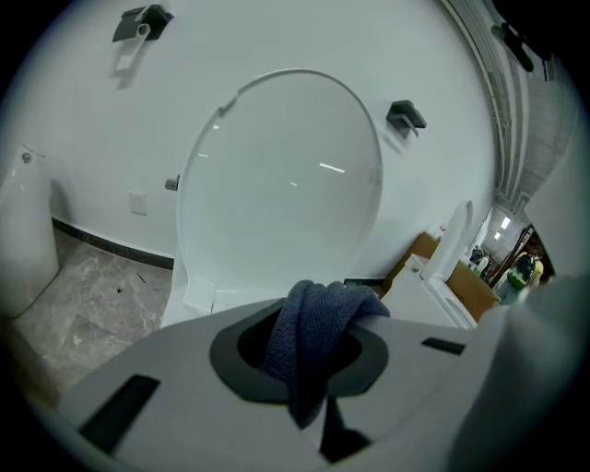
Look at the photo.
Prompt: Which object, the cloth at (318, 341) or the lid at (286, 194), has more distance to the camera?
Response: lid

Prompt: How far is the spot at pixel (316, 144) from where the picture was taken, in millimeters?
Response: 194

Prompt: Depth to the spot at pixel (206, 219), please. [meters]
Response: 0.182

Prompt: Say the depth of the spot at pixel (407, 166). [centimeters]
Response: 59.0

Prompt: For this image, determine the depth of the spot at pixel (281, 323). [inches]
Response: 2.7

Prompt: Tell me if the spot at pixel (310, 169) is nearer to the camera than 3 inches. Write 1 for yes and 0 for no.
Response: 0

